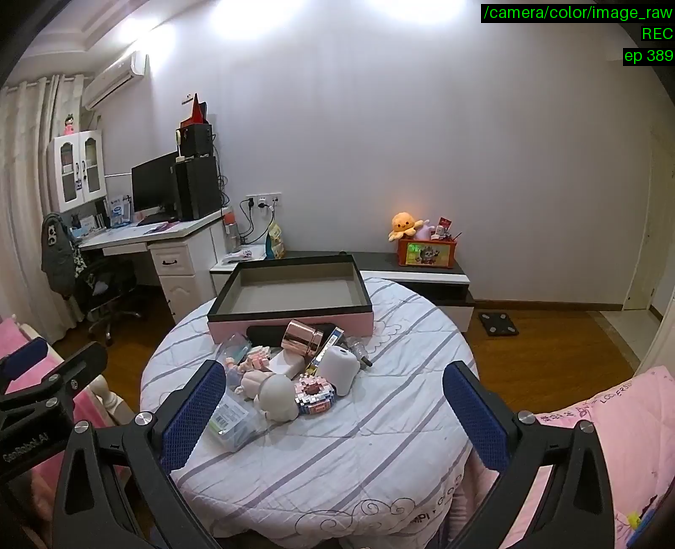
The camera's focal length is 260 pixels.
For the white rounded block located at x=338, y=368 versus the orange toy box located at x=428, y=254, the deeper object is the orange toy box.
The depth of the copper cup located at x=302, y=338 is 0.4 metres.
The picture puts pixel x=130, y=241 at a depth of 1.2 metres.
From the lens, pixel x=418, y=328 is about 0.4 metres away.
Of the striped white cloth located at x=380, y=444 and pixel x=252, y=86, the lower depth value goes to the striped white cloth located at x=380, y=444.
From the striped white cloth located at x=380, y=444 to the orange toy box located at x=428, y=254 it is 1.3 metres.
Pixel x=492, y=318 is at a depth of 1.6 metres.
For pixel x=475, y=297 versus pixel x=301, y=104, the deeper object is pixel x=475, y=297.
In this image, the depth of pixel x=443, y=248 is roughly 1.3 metres.
